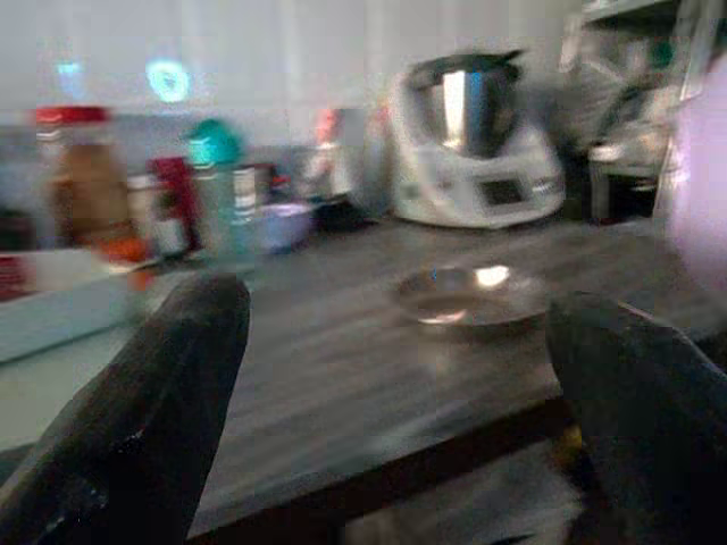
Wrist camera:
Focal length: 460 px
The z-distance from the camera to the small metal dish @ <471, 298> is 485mm.
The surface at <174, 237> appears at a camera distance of 734mm.
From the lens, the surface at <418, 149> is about 793mm away.
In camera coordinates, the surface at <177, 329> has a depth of 72mm.
